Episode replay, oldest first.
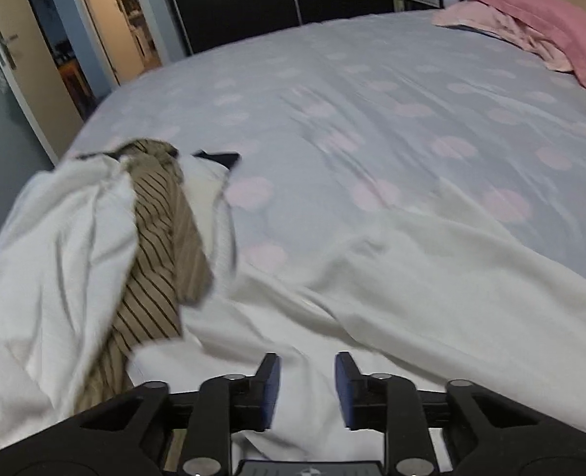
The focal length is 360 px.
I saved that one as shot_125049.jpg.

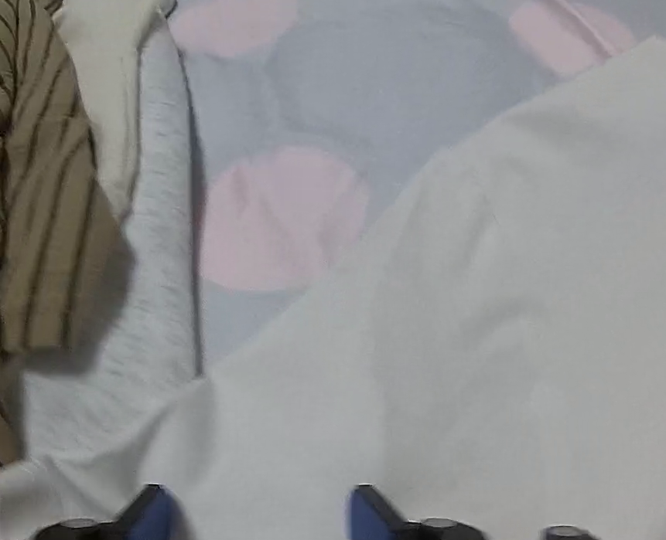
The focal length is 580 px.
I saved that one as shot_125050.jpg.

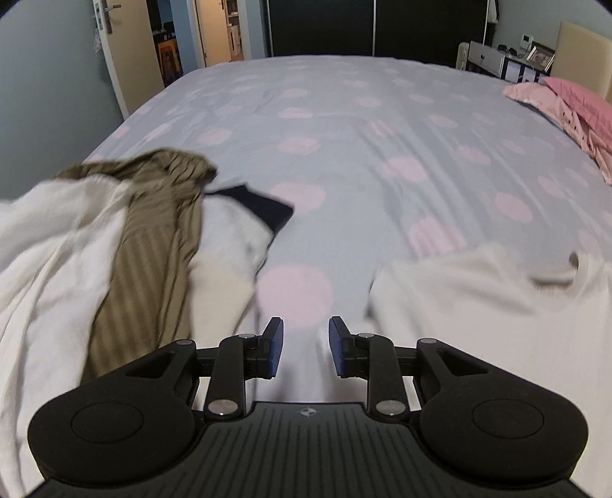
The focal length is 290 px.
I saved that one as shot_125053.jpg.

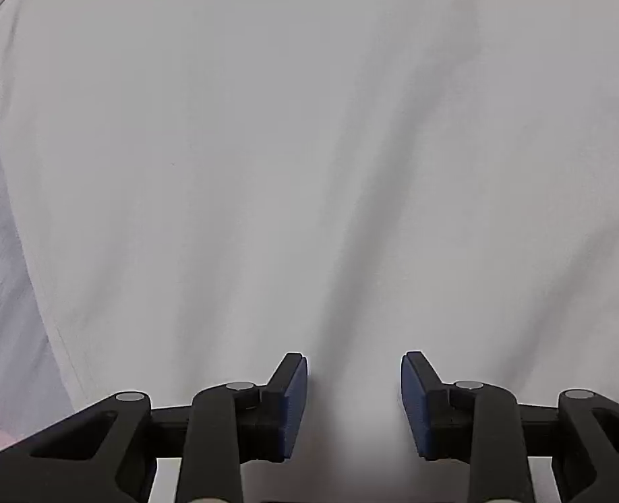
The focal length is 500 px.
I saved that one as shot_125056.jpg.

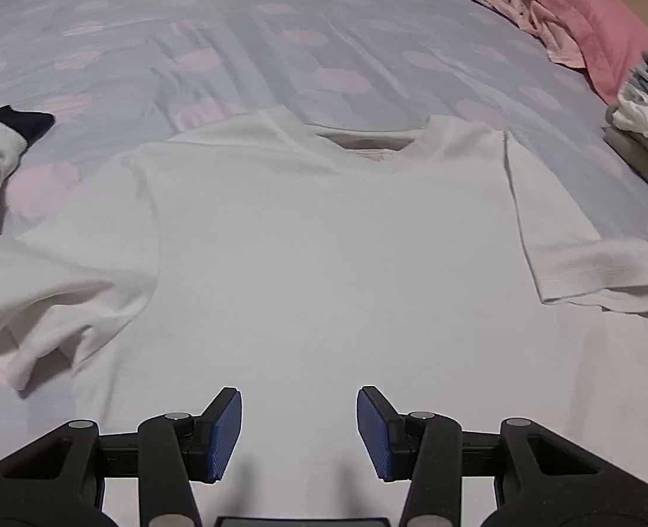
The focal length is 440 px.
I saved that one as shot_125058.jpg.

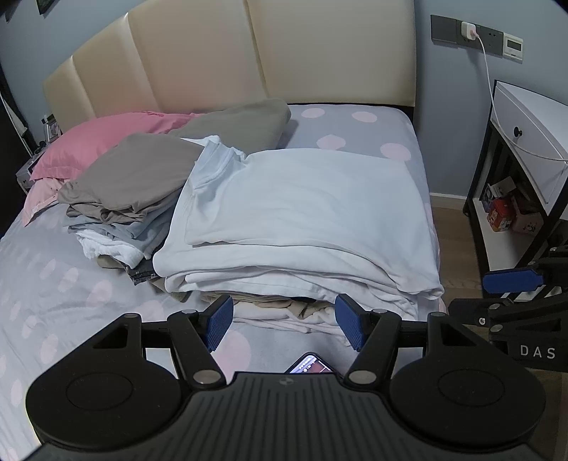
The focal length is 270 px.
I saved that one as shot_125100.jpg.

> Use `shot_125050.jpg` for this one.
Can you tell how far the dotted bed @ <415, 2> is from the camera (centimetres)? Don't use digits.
twenty-nine centimetres
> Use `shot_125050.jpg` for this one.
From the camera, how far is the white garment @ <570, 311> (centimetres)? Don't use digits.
seventeen centimetres
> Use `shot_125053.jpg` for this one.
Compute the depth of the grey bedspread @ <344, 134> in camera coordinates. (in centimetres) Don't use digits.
forty-eight centimetres
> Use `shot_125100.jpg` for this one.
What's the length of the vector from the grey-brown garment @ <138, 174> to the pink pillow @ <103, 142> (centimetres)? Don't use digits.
forty-four centimetres
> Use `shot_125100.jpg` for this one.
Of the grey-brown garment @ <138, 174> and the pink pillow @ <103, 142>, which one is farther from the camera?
the pink pillow
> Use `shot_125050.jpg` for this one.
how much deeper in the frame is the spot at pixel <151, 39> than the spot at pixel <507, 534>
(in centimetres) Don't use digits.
eleven centimetres
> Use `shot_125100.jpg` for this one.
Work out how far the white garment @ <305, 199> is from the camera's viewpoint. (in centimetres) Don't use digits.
thirty-one centimetres
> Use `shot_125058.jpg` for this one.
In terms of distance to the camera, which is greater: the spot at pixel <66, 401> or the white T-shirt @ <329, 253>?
the white T-shirt @ <329, 253>
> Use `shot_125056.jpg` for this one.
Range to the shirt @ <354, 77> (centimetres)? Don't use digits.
twenty-four centimetres
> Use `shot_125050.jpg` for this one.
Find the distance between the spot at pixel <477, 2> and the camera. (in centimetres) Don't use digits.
twenty-eight centimetres
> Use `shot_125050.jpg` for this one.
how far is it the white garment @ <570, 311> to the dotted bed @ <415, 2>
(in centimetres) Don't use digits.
twenty centimetres
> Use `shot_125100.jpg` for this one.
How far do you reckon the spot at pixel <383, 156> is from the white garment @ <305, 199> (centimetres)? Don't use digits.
thirty-three centimetres
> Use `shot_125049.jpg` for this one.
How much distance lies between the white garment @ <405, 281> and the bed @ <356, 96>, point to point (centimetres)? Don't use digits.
fifty centimetres
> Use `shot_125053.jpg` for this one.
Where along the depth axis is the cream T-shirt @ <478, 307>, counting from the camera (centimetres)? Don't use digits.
twenty-five centimetres
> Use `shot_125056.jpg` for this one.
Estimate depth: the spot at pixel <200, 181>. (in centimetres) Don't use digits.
twenty-two centimetres
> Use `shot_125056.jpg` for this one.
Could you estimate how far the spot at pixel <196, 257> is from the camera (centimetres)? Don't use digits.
twenty-one centimetres
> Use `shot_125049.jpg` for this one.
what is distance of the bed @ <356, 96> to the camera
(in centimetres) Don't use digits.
seventy-two centimetres
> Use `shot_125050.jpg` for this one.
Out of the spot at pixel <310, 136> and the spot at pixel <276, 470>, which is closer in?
the spot at pixel <276, 470>
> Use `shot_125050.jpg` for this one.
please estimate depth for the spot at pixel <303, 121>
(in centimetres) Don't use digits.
twenty-five centimetres
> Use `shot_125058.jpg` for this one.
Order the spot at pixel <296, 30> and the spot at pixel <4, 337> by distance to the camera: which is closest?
the spot at pixel <4, 337>
